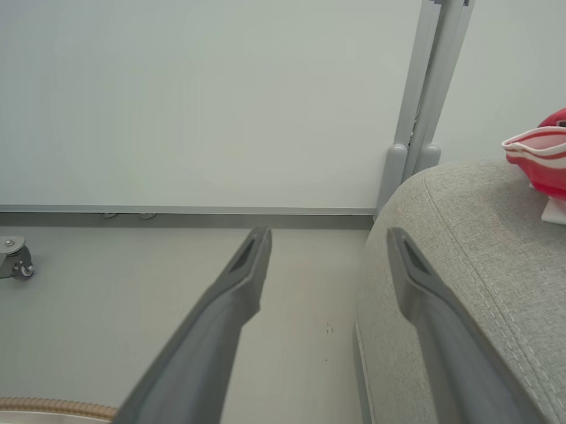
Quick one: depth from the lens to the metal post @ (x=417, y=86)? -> About 486mm.
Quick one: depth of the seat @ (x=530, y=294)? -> About 146mm.
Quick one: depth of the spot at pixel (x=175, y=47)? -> About 492mm.
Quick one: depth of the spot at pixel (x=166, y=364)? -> About 62mm.
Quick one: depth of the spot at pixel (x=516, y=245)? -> About 173mm.
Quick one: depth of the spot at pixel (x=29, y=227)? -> About 773mm.
